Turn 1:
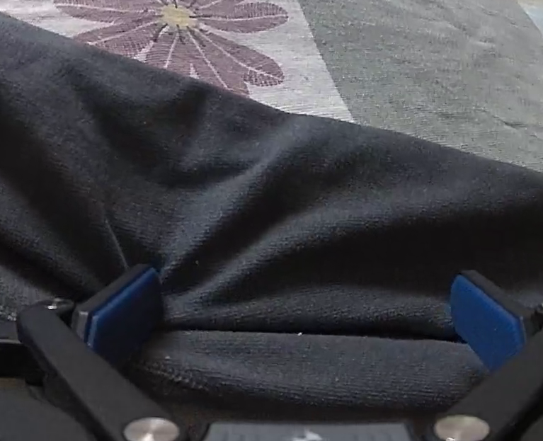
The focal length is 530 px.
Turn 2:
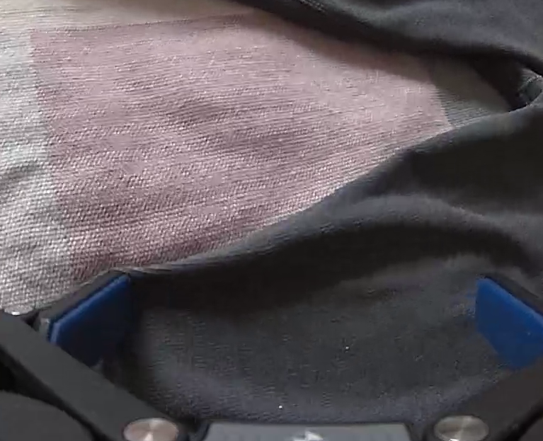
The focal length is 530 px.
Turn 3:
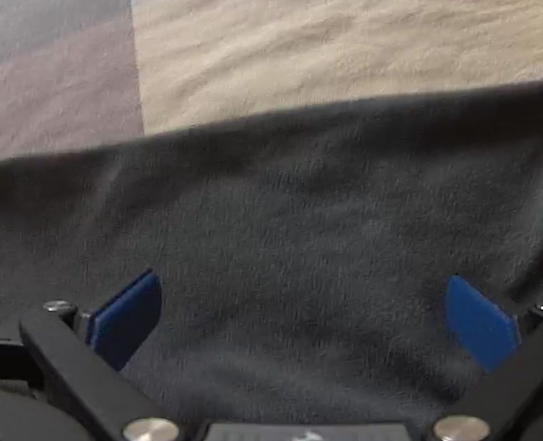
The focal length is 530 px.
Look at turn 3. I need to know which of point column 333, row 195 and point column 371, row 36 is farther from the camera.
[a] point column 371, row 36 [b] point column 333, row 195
a
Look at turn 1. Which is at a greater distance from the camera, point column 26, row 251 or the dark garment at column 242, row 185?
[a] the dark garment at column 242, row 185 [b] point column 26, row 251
a
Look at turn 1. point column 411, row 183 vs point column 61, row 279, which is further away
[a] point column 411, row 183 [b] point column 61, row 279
a
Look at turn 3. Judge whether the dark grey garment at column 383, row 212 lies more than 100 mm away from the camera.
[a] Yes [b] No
a
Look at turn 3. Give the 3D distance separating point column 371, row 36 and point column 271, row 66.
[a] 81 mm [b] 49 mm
b
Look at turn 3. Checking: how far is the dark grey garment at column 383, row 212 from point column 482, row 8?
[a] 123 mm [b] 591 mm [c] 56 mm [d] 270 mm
a
